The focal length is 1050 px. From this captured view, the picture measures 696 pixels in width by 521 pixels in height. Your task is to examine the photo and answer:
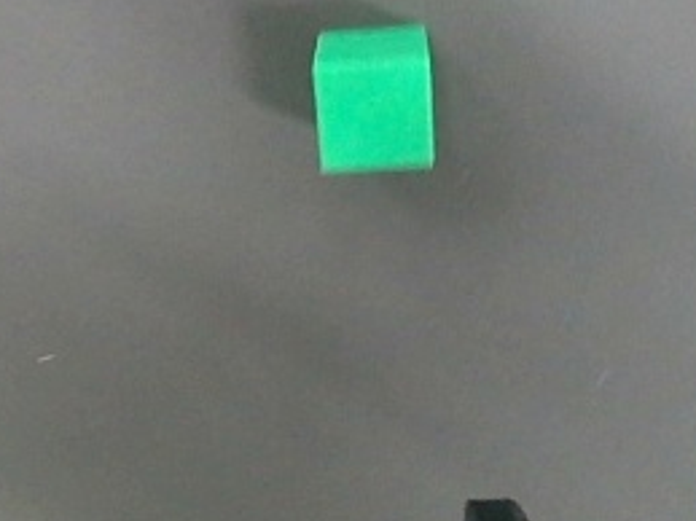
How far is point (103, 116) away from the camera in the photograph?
357 mm

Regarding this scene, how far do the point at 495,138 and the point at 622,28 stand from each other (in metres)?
0.053

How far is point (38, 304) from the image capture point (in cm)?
39.5

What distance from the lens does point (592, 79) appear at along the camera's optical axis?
0.346 m

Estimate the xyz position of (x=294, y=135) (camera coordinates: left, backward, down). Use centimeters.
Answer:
(1.9, -35.9, -4.4)

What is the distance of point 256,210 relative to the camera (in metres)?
0.373

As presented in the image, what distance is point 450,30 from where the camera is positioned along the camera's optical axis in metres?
0.339

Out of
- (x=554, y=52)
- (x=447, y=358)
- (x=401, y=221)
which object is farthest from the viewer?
(x=447, y=358)

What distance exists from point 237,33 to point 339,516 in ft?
0.679

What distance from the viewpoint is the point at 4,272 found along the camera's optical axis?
1.276ft

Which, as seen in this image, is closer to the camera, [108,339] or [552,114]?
[552,114]

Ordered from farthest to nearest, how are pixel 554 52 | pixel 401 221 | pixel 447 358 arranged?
1. pixel 447 358
2. pixel 401 221
3. pixel 554 52

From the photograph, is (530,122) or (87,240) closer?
(530,122)

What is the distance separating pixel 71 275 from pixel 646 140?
0.211 metres

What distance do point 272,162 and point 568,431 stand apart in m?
0.155

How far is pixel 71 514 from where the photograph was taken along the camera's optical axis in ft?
1.458

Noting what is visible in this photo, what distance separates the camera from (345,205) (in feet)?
1.215

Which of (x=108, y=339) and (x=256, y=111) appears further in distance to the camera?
(x=108, y=339)

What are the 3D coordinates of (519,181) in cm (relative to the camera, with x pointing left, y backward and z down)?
(-5.8, -36.4, -2.8)

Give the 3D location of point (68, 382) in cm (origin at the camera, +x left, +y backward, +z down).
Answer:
(11.2, -41.2, 4.9)

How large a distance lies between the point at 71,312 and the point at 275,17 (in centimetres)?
14.3

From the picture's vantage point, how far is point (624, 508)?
1.408 feet

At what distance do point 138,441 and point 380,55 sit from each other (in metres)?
0.198
